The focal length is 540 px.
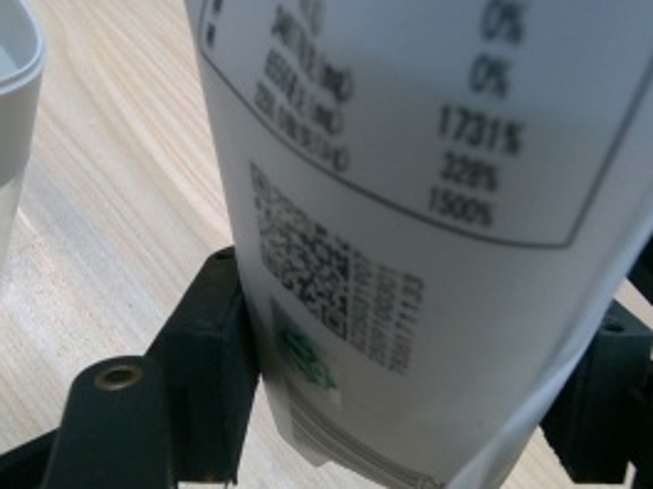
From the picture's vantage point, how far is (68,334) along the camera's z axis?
0.197 meters

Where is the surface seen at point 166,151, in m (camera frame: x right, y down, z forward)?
(-0.080, -0.047, 0.272)

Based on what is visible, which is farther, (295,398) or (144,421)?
(295,398)

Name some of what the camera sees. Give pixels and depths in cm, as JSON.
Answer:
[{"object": "packet", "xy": [431, 188], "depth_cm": 4.6}]

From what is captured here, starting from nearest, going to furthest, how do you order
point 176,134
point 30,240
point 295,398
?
point 295,398
point 30,240
point 176,134

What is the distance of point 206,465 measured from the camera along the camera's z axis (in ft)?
0.246

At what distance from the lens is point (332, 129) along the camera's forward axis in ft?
0.153

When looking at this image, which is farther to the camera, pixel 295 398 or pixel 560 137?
pixel 295 398

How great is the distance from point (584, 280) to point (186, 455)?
0.186 ft

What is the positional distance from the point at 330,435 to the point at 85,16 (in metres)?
0.299

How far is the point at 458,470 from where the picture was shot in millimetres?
74

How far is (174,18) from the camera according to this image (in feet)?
1.118

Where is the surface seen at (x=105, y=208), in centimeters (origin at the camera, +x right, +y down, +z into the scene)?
(-9.6, -1.6, 23.5)

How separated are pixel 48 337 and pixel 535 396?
0.588ft

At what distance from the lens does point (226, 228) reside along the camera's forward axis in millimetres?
264

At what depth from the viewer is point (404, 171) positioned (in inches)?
1.79

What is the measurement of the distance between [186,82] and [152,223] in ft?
0.352

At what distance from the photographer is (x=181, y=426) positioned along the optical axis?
0.074m
